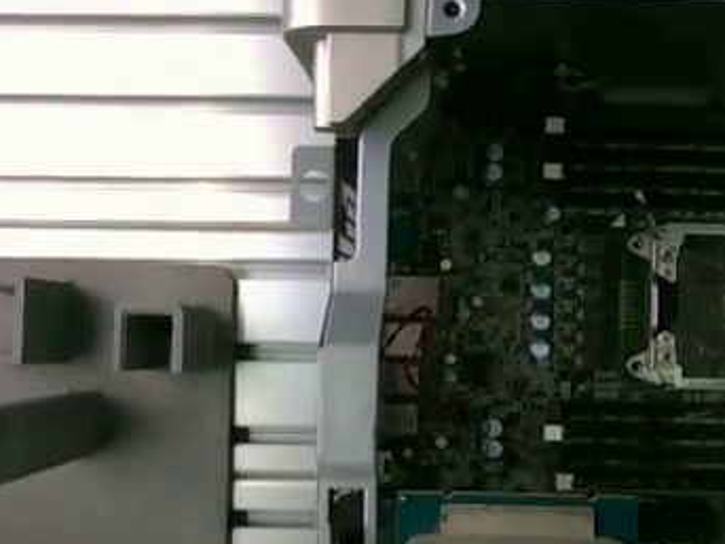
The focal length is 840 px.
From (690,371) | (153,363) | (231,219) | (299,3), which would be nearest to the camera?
(299,3)

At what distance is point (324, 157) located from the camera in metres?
0.26

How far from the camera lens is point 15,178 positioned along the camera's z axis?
0.43 m

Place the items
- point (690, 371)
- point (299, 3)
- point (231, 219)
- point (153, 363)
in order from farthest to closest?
point (231, 219)
point (153, 363)
point (690, 371)
point (299, 3)

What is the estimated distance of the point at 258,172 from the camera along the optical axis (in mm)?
418

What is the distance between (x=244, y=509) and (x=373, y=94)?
9.51 inches

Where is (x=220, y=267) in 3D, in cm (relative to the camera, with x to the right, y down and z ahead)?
(-6.7, -0.2, 41.5)

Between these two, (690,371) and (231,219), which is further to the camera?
(231,219)

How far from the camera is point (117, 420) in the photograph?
412mm

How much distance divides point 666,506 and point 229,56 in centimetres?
29.8

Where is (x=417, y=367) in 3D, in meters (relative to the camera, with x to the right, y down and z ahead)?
(0.025, 0.042, 0.367)

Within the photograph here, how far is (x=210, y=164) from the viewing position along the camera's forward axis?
421 mm

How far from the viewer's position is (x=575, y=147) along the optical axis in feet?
1.23

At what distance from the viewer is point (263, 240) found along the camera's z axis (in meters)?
0.41

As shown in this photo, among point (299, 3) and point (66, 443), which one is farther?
point (66, 443)

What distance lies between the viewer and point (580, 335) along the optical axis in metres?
0.37

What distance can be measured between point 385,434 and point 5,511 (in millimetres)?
191

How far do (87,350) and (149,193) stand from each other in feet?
0.26

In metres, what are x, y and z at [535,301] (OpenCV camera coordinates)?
(0.079, 0.013, 0.374)

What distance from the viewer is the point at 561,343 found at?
0.37 metres

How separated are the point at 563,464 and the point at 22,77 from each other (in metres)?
0.32

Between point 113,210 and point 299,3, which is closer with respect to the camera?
point 299,3

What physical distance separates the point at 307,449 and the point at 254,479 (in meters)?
0.03
